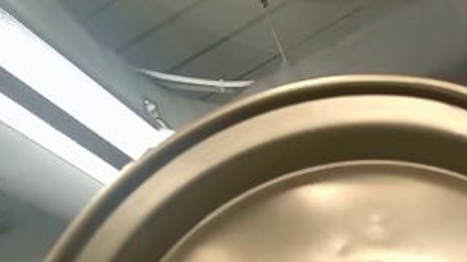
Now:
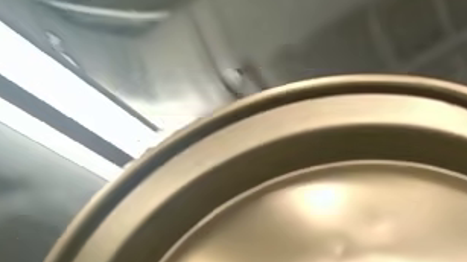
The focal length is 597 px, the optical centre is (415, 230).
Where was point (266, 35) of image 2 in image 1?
hidden
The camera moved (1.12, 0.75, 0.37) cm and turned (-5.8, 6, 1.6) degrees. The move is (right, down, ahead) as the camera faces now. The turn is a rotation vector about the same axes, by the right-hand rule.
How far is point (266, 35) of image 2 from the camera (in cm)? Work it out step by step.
Same point in image 1: hidden, so can't triangulate
Depth ≈ 173.5 cm
